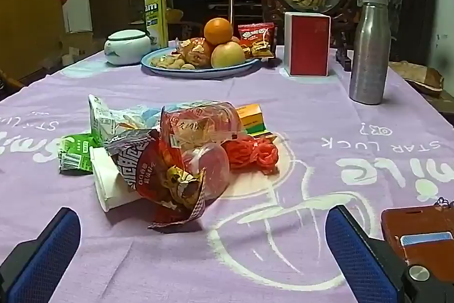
Determine whether the red snack bag located at (256, 36) or the brown case located at (448, 261) is closer to the camera.
Answer:
The nearer one is the brown case.
need width of the red snack bag located at (256, 36)
Answer:
Something like 83 mm.
What's the depth of the fruit plate in this frame?
Answer:
I'd say 677 mm.
